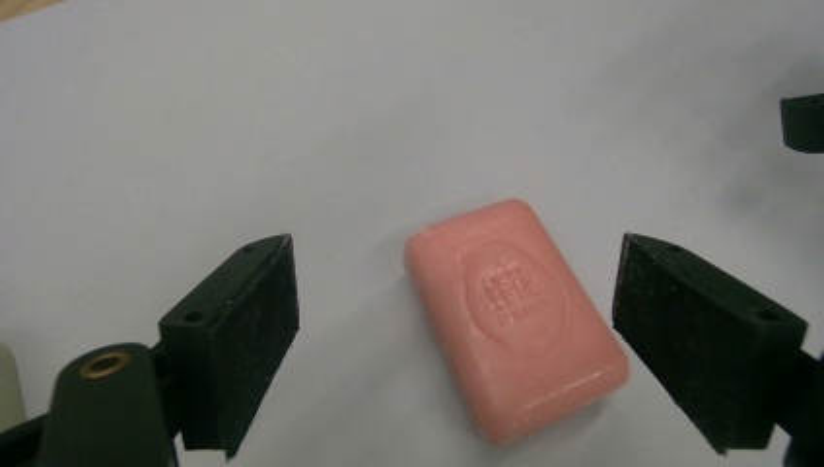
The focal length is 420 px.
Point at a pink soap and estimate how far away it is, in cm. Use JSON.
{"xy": [537, 357], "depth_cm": 13.1}
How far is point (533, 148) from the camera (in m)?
0.21
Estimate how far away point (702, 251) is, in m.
0.18
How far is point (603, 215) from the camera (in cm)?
19.0
